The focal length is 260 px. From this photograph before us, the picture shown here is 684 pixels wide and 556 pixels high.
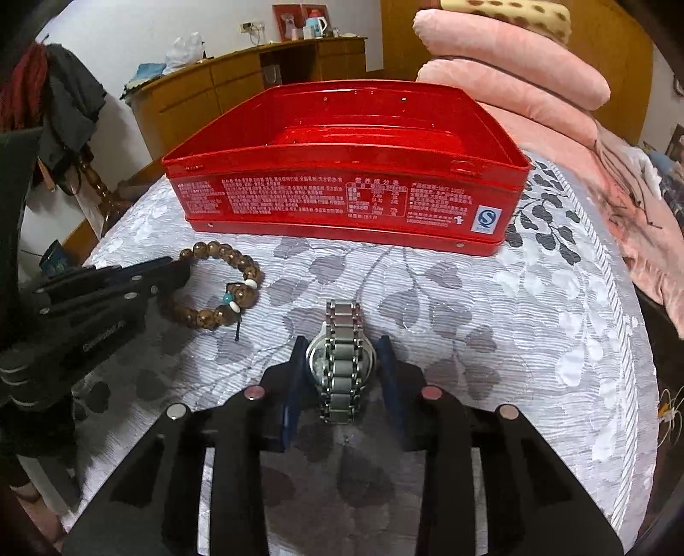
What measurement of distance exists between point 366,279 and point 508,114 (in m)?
0.78

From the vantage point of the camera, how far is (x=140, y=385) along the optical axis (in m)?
0.11

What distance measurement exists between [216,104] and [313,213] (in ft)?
5.22

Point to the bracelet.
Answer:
(240, 261)

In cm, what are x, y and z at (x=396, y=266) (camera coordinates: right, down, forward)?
(3.2, -0.9, 15.6)

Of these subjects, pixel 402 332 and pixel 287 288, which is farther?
pixel 287 288

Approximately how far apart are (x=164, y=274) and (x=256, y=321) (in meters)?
0.07

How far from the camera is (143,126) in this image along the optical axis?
1.07 meters

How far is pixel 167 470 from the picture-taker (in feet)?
0.13

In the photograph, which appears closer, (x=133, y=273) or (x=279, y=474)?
(x=279, y=474)

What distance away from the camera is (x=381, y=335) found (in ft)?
0.42

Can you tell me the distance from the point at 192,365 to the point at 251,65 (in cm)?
182.0

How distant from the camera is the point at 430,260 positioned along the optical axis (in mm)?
158

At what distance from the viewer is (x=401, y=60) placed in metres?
2.63

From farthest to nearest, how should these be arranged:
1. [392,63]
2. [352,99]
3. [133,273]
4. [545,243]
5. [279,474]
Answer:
1. [392,63]
2. [352,99]
3. [545,243]
4. [133,273]
5. [279,474]

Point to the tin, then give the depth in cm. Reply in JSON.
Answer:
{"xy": [299, 197], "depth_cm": 14.9}

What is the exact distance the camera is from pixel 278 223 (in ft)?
0.55

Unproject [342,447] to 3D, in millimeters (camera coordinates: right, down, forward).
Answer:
(0, 72, 98)

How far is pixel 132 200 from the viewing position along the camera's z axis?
42.74 inches

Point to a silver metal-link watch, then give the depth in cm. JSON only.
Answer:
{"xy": [342, 364], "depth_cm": 10.1}
